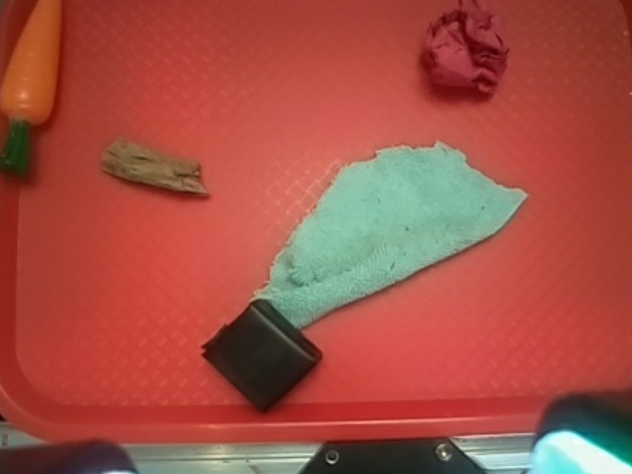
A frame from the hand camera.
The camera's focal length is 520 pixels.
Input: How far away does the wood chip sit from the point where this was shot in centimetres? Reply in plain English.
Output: The depth is 29.7 centimeters.
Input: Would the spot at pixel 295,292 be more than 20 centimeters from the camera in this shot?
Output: yes
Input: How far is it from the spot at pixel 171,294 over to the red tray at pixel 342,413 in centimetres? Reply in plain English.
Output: I get 11.7 centimeters.
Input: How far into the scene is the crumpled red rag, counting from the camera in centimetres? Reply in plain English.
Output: Approximately 29.3 centimeters.
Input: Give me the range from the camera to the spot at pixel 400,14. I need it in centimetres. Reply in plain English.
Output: Estimated at 31.9 centimeters.
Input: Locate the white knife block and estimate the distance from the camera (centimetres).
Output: I can't tell, because I don't see any white knife block.
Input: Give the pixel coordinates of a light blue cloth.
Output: 399,228
